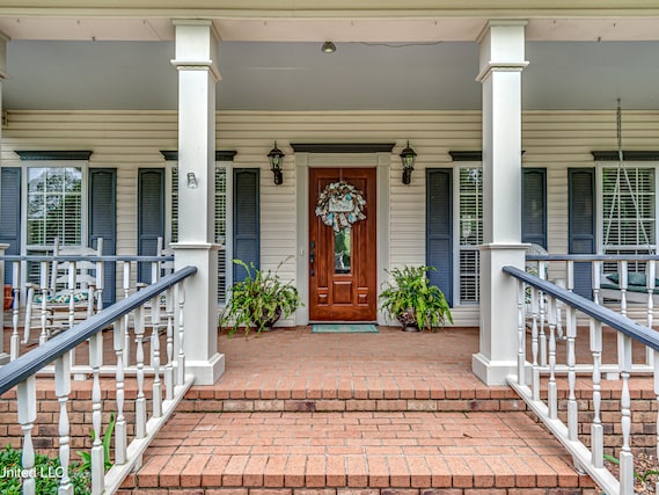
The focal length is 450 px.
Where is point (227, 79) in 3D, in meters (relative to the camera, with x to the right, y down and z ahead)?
(-1.01, -1.67, 4.47)

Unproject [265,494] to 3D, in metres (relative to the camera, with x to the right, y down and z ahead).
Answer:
(-0.28, 1.10, 2.00)

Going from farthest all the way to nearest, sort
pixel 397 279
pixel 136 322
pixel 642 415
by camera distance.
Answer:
pixel 397 279, pixel 642 415, pixel 136 322

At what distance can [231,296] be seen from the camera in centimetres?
537

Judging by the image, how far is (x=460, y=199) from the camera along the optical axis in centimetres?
549

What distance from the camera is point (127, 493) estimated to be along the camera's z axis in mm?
1992

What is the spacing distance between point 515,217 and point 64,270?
4.75 meters

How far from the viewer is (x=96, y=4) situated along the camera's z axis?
2911mm

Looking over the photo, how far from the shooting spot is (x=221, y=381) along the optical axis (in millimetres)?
2940

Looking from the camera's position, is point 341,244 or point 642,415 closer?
point 642,415

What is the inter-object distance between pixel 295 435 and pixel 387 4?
2.72m

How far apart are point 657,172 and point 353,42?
14.3ft

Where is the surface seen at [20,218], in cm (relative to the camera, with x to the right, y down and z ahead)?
(-373, -35, 543)

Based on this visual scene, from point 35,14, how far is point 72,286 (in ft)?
5.85

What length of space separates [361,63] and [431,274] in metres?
2.60

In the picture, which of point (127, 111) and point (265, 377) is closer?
point (265, 377)

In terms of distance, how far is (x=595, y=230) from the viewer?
5.41 m

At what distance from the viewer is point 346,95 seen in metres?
4.91

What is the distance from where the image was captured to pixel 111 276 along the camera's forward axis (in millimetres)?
5412

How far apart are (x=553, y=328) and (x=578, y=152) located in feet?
12.9

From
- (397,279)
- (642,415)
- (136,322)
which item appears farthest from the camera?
(397,279)

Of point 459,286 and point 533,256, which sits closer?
point 533,256

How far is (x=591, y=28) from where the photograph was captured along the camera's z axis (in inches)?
118
